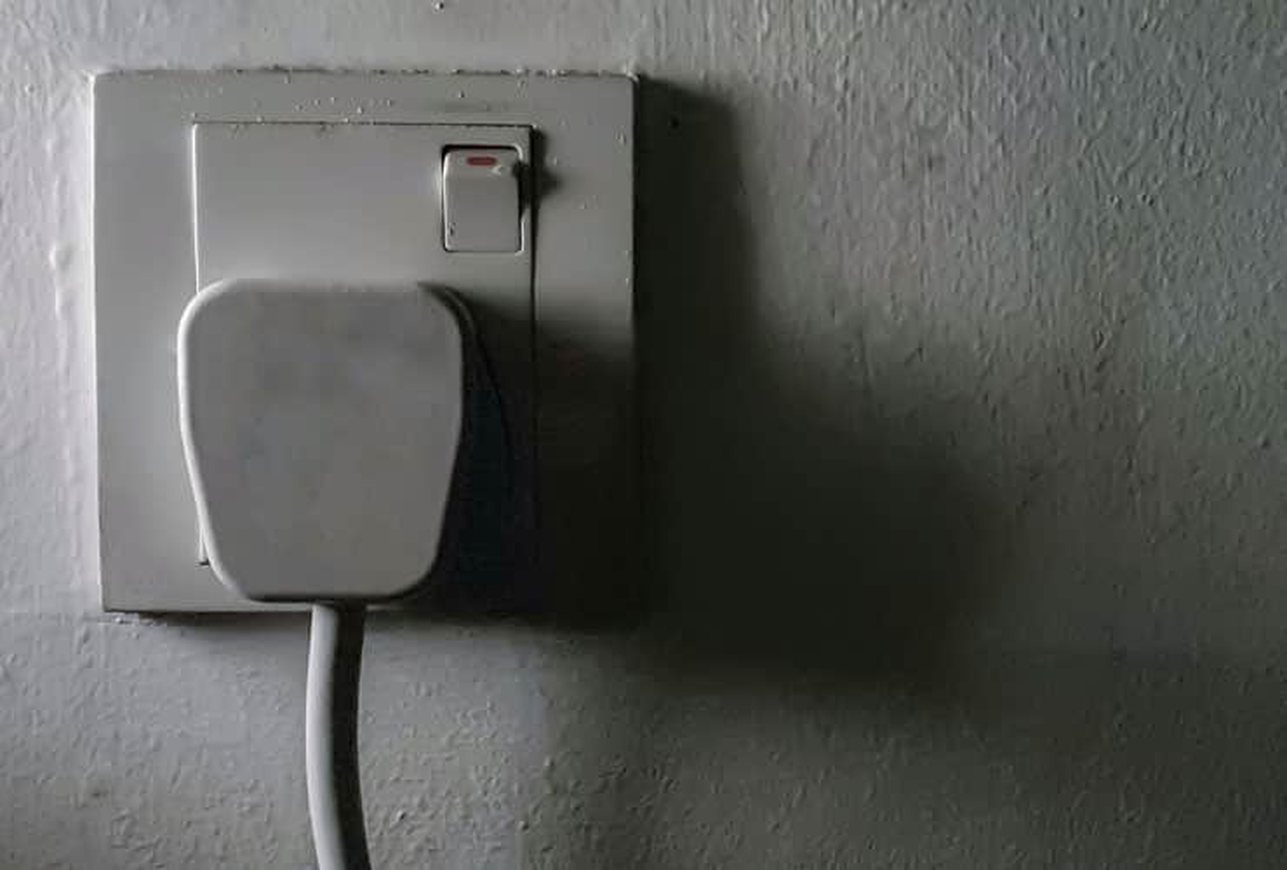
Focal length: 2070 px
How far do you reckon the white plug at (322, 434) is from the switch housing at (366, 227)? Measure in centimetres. 4.0 cm
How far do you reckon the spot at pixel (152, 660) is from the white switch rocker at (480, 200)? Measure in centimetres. 9.8 cm
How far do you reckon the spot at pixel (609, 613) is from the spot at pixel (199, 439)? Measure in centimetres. 8.1 cm
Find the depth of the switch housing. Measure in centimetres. Maybe 33.6 cm.
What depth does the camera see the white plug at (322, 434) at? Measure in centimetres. Close to 31.5 cm.
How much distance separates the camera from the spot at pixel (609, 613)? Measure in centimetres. It's roughly 35.7 cm from the lens.
